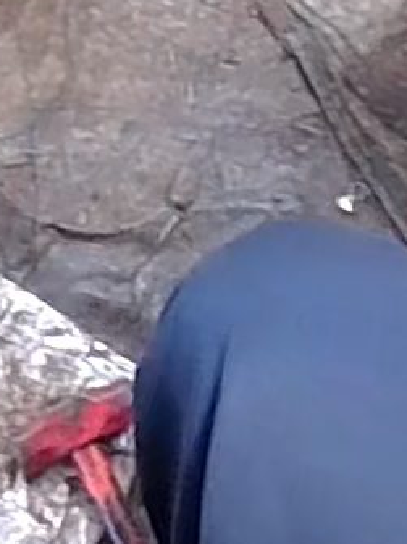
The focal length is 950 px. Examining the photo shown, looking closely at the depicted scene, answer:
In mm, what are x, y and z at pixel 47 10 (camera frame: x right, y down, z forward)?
(-162, -273, 966)

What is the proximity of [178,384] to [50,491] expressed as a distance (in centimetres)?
45.0

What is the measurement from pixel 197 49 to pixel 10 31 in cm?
19.5

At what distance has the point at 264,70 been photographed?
37.35 inches

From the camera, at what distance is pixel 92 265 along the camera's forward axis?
0.875 meters

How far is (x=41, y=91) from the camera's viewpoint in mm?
934

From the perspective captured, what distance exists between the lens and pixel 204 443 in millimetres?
369

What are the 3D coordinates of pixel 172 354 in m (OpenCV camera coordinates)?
(-0.013, 0.033, 0.391)

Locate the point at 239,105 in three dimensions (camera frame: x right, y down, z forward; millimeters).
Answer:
(36, -164, 935)

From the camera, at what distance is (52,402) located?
818 millimetres

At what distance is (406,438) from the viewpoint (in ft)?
1.159

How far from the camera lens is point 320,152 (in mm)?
921

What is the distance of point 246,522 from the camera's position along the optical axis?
1.168ft

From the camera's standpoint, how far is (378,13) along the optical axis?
972 millimetres
